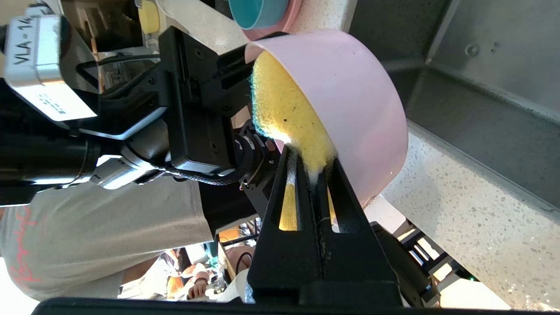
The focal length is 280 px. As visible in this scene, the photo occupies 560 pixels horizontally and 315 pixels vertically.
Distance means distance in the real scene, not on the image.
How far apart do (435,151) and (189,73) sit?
0.825ft

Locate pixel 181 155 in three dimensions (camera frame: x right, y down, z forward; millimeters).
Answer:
(-62, -2, 179)

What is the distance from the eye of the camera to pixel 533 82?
376mm

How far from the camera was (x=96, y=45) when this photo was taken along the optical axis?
3.707 ft

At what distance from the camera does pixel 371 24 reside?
1.309 ft

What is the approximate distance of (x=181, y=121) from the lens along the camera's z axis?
18.1cm

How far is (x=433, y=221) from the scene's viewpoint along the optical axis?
1.027 feet

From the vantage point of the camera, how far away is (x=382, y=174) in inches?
5.75

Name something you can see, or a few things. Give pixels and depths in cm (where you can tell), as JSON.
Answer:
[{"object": "teal bowl", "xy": [258, 11]}, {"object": "sponge", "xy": [284, 109], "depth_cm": 12.3}, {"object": "pink plate", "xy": [293, 15], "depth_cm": 41.6}]

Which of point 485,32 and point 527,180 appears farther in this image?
point 485,32

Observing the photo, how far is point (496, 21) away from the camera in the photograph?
39.3 cm

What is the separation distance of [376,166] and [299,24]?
343 mm

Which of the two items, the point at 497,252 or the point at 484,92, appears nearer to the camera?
the point at 497,252

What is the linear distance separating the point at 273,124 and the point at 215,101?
0.268ft

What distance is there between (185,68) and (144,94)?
3.2 centimetres

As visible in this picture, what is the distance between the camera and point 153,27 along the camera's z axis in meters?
1.083

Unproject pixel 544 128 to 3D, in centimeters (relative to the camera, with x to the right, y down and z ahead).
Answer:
(34.0, -3.9, 35.7)

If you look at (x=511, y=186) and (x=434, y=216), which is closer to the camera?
(x=511, y=186)
